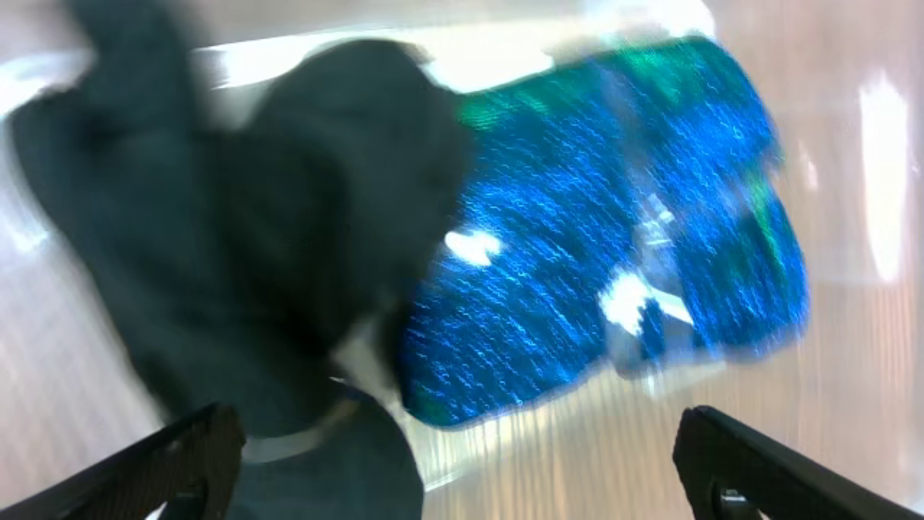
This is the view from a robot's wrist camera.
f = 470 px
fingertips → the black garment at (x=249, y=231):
12.4 cm
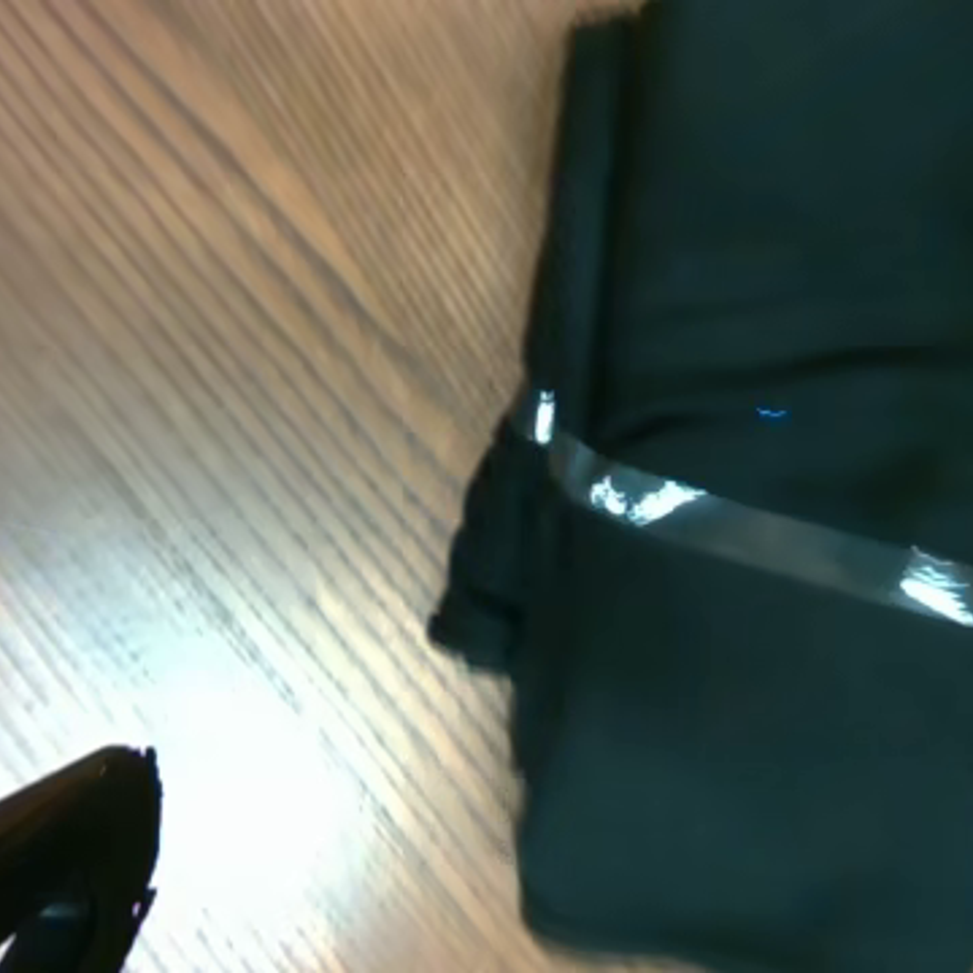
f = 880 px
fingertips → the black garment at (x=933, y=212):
15.4 cm
